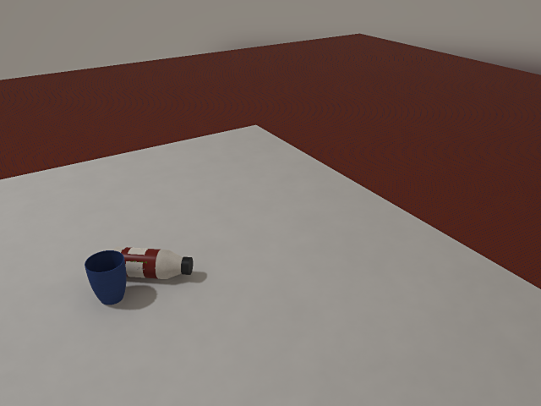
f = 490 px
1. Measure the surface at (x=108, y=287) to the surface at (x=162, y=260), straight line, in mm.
97 mm
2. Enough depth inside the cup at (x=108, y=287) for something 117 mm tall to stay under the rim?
no
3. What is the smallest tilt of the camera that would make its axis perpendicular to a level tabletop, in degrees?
61 degrees
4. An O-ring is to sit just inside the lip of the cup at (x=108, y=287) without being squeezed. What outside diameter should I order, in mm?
57 mm
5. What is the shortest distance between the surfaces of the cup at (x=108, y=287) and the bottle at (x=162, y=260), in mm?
13 mm
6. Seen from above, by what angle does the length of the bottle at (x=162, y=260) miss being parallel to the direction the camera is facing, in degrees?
83 degrees
